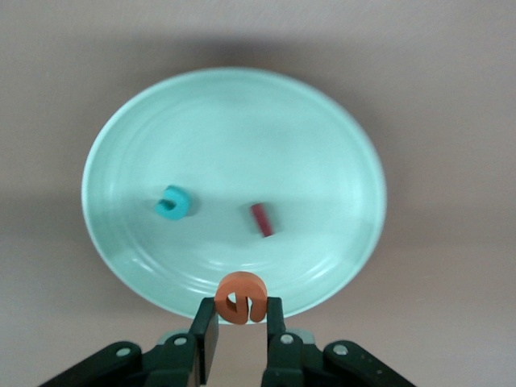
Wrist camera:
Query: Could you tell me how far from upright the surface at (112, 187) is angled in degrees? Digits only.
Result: 60
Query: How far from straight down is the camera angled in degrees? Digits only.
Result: 28
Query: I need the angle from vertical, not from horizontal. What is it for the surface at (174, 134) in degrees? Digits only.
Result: 80
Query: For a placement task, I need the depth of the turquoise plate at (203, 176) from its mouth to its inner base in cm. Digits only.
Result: 2.0
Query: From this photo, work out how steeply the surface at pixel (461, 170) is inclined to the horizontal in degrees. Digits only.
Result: 0
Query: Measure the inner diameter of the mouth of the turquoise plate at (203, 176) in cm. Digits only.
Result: 18.7
